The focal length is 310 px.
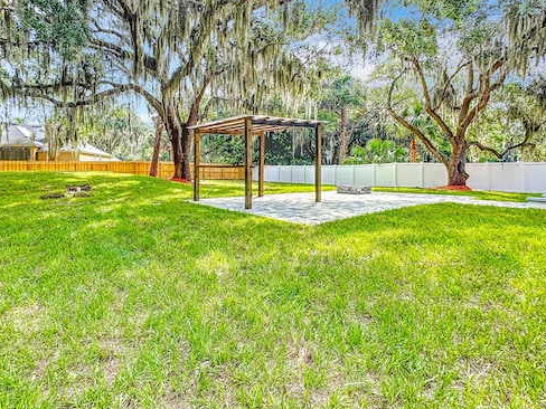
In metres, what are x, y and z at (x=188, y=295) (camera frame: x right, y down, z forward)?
(-0.59, 0.62, 2.10)

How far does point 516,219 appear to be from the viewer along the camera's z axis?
16.3 ft

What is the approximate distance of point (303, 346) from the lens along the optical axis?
164 cm

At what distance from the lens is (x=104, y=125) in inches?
436

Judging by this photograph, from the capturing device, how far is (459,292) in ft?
7.59

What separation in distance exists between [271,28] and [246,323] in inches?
346

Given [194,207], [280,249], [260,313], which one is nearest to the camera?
[260,313]

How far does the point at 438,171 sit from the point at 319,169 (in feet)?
27.0

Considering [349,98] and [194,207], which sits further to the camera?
[349,98]

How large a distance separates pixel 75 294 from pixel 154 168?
13.2 meters

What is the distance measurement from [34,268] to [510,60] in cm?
1112

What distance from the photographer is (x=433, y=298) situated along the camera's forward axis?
2.21 meters

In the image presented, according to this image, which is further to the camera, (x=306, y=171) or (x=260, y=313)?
(x=306, y=171)

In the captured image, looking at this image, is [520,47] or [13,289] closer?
[13,289]

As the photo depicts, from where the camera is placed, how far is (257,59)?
8.48 meters

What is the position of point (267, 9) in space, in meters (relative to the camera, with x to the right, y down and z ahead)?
(-0.14, -4.83, 7.17)

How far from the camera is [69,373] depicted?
1326 millimetres

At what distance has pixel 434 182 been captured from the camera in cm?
1291

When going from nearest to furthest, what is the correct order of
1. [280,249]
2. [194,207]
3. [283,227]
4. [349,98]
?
[280,249]
[283,227]
[194,207]
[349,98]

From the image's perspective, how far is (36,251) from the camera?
2920 mm

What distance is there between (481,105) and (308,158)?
11199mm

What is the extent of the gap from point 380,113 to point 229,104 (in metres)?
7.20

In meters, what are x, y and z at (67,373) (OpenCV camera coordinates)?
(-0.91, 0.74, 1.33)
